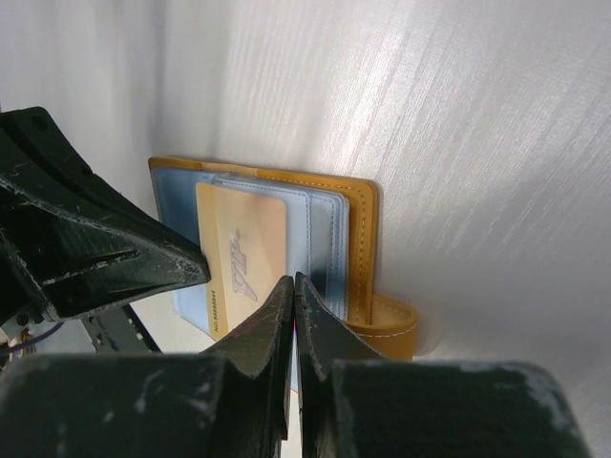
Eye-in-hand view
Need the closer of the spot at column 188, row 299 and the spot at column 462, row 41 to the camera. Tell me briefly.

Closer: the spot at column 462, row 41

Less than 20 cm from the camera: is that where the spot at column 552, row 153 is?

Yes

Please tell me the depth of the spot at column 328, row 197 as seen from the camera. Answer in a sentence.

The camera is 13.6 cm from the spot at column 328, row 197.

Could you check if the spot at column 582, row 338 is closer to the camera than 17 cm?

Yes

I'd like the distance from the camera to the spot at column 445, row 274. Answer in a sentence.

Its depth is about 11.7 cm.

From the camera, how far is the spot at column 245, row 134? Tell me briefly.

16.9 cm, roughly.

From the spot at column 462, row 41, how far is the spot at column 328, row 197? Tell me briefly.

Somewhere around 6.3 cm.

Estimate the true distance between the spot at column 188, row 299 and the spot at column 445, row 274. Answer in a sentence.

It's about 15.8 cm.

